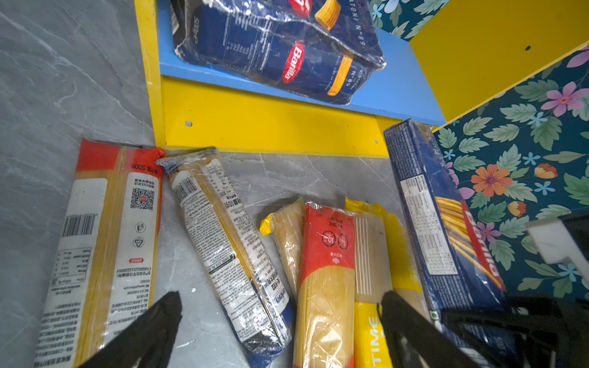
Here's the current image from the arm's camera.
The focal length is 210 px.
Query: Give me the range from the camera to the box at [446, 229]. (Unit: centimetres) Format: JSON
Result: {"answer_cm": 20.7}
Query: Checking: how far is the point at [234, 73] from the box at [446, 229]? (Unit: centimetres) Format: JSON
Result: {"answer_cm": 25.8}
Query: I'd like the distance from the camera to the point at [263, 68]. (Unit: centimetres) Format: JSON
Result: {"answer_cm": 19.0}
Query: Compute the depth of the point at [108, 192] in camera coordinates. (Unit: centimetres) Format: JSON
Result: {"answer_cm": 22.4}
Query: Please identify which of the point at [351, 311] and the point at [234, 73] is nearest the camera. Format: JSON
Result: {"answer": "point at [234, 73]"}
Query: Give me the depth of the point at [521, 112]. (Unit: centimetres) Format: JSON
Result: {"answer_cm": 55.4}
